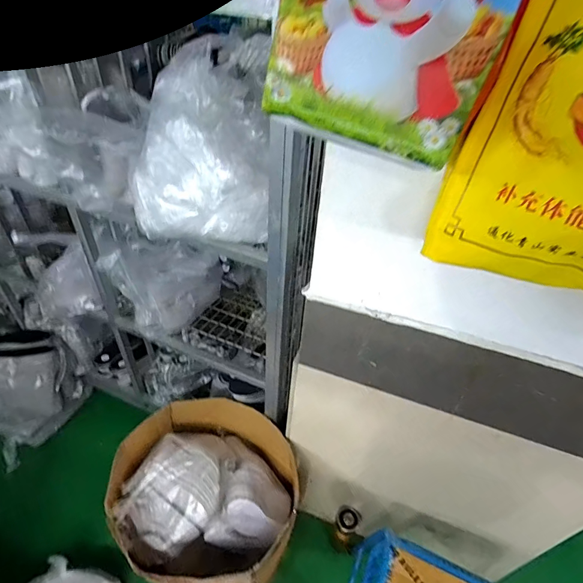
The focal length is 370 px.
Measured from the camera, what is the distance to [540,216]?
344 mm

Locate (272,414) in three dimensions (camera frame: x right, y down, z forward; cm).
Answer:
(-5.2, 34.1, 103.3)

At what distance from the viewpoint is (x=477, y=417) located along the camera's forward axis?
708mm

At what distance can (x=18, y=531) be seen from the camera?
1265 mm

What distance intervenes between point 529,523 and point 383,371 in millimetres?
566

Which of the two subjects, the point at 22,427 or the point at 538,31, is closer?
the point at 538,31

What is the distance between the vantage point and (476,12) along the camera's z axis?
0.29m

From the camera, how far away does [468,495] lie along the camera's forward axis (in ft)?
3.01

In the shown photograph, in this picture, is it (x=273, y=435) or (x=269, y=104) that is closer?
(x=269, y=104)

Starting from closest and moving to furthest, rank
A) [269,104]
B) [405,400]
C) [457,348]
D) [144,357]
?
1. [269,104]
2. [457,348]
3. [405,400]
4. [144,357]

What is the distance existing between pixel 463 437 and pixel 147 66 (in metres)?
1.11

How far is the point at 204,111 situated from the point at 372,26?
0.39 meters

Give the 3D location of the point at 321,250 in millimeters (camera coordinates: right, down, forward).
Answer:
(51, -69, 623)

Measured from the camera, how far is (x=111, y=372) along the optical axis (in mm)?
1348

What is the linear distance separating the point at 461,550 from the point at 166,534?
79.9 centimetres

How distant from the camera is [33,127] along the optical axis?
0.72 m

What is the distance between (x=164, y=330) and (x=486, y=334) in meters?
0.80

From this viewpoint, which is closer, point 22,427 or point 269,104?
point 269,104

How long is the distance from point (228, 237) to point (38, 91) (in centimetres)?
44.4

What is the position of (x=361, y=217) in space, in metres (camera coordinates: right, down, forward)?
(0.107, -0.112, 0.564)

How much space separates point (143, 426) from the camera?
1044 millimetres

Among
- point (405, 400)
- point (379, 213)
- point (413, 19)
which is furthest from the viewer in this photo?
point (405, 400)

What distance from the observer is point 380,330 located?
679mm
